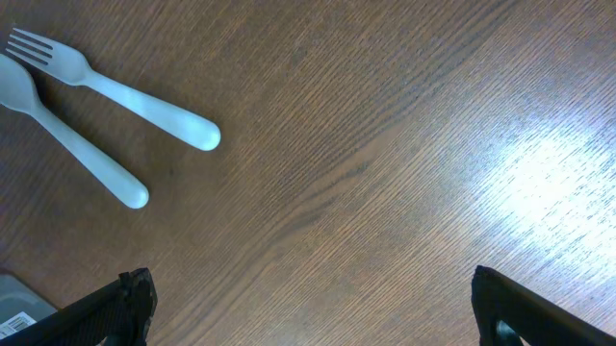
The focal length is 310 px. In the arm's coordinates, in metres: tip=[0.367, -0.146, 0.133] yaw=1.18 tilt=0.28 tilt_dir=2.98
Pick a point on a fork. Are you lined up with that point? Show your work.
Fork: at (115, 91)
Where the gripper would land: (318, 189)
Gap right in the picture ≈ -0.148 m
Gap up in the picture ≈ 0.072 m
Picture right, in the arm's axes = (cos(yaw), sin(yaw)) = (cos(1.18), sin(1.18)) = (0.381, 0.925)
Picture up, in the arm's axes = (-sin(yaw), cos(yaw)) = (-0.925, 0.381)
Move = gap right × picture right + gap up × picture up = -0.148 × (0.381, 0.925) + 0.072 × (-0.925, 0.381) = (-0.123, -0.109) m
Target = tip + move = (0.367, -0.146) + (-0.123, -0.109) = (0.244, -0.255) m
Length of the move = √((-0.123)² + (-0.109)²) = 0.164 m
Lined up (within 0.02 m)? 0.164 ≥ 0.02, so no
